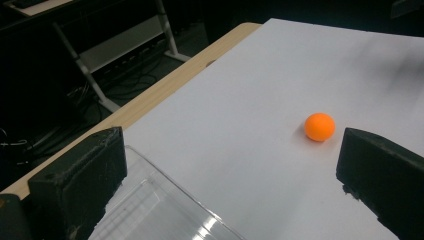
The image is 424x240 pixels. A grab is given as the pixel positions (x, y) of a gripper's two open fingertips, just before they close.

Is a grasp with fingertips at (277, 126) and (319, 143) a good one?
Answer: No

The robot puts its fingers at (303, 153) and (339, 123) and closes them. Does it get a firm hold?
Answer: Yes

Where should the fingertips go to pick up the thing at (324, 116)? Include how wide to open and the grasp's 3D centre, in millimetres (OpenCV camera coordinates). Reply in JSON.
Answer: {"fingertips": [[296, 129], [340, 140]], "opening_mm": 61, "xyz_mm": [155, 22, 319]}

